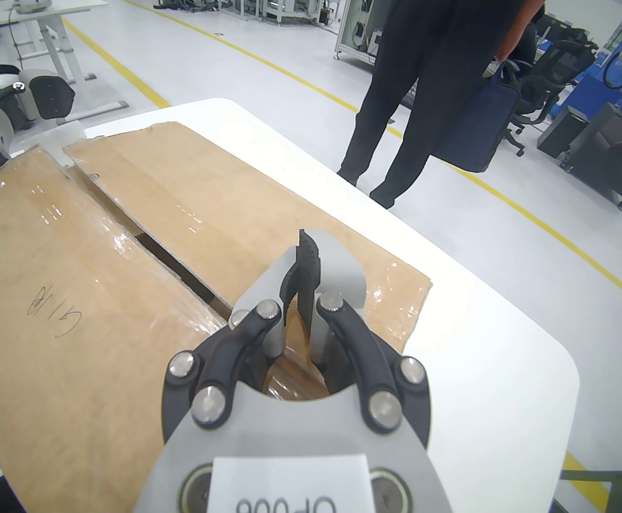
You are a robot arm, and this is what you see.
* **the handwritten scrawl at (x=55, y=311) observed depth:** 12.0 cm
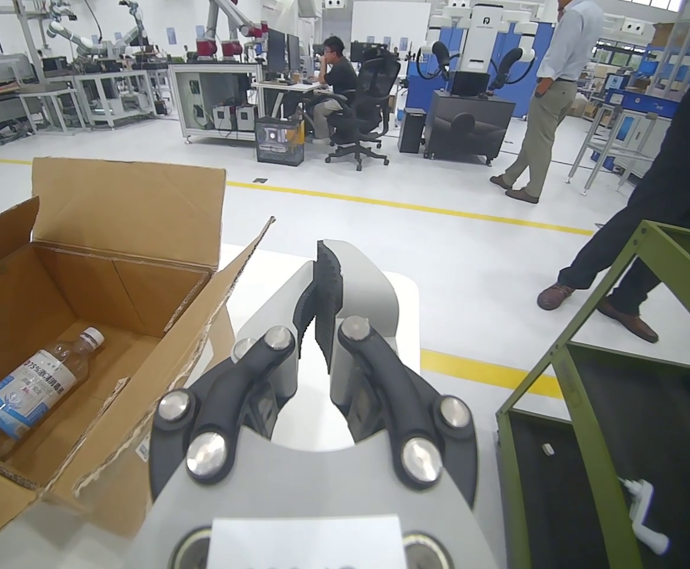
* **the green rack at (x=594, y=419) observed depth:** 55.2 cm
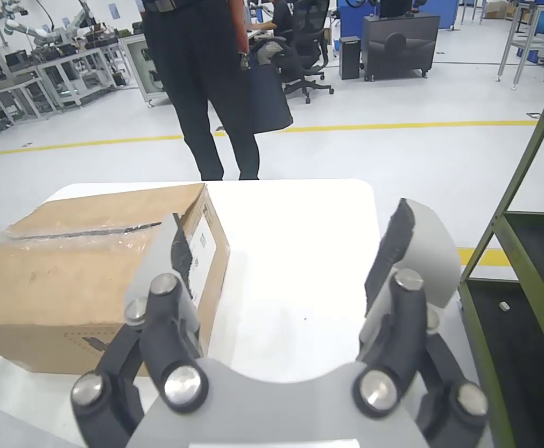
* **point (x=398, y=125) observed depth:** 207.2 cm
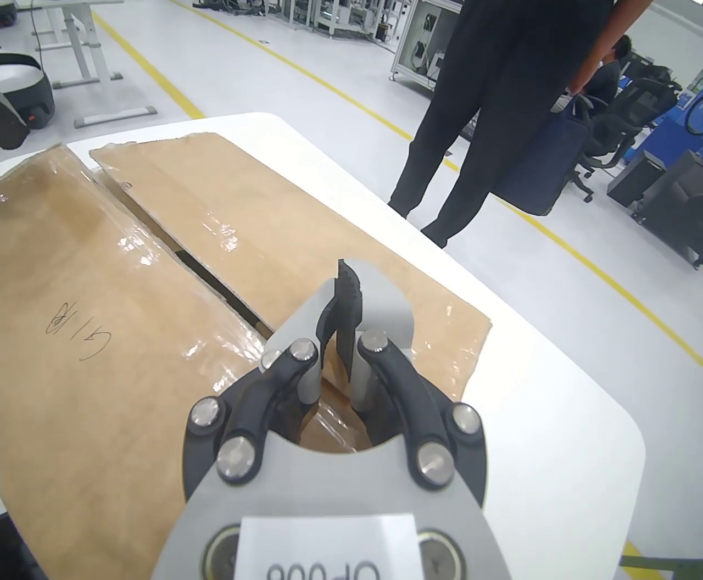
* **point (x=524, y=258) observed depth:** 149.3 cm
